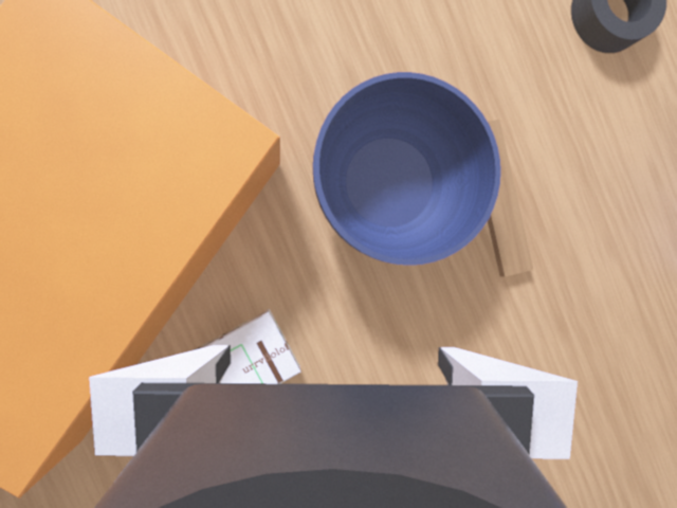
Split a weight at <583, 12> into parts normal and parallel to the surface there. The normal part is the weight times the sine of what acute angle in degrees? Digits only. 0
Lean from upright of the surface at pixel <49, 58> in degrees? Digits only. 90
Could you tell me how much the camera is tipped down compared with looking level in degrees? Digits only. 82
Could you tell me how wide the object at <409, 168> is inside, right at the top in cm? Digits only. 9.5
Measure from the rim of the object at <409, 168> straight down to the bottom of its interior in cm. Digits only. 4.2
